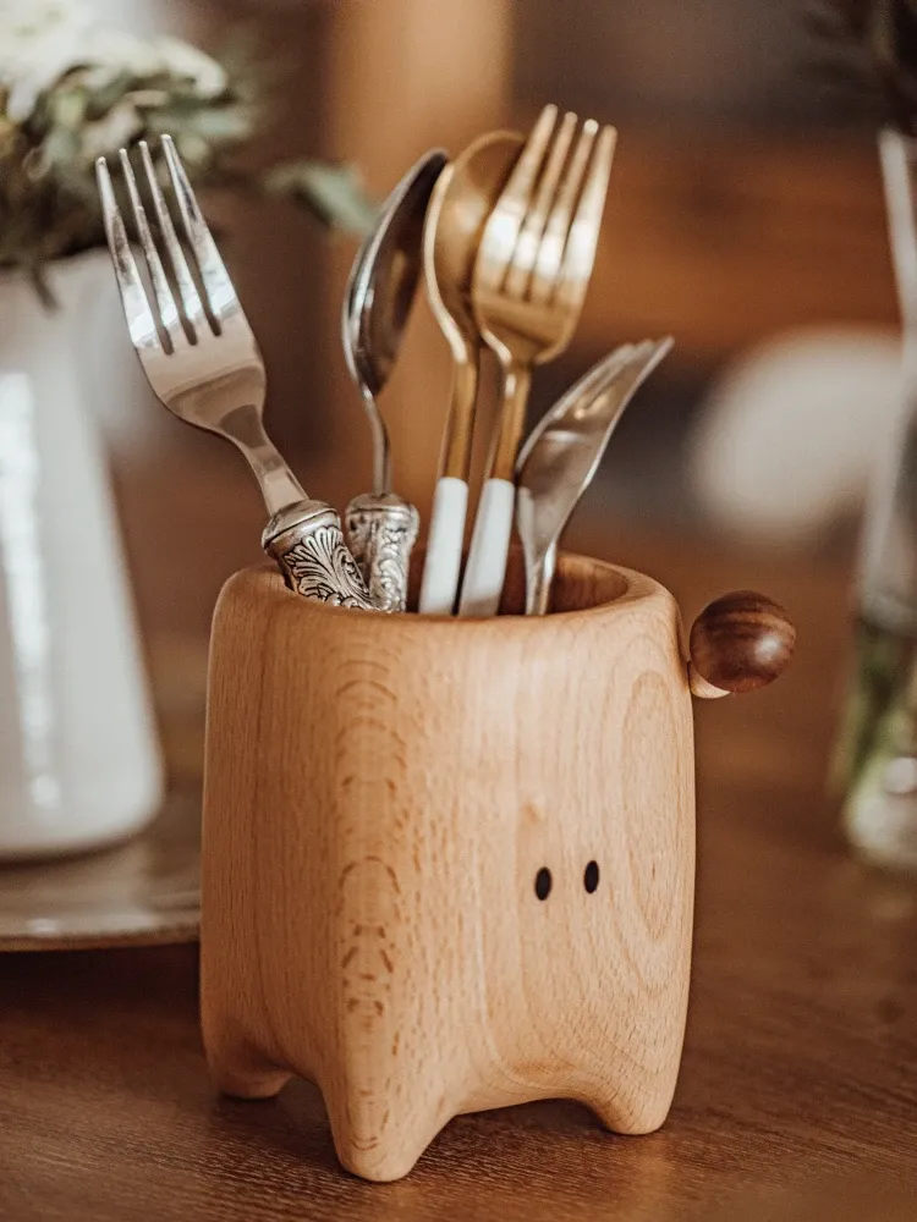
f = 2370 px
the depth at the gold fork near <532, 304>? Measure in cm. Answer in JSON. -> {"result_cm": 49.5}
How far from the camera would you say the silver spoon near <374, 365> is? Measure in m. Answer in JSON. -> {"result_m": 0.502}
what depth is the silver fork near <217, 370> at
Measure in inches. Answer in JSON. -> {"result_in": 18.8}
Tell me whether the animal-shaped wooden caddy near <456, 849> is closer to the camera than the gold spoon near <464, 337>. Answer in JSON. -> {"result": true}
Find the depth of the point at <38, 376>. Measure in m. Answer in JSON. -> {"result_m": 0.601}
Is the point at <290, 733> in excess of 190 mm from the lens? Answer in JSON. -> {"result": true}
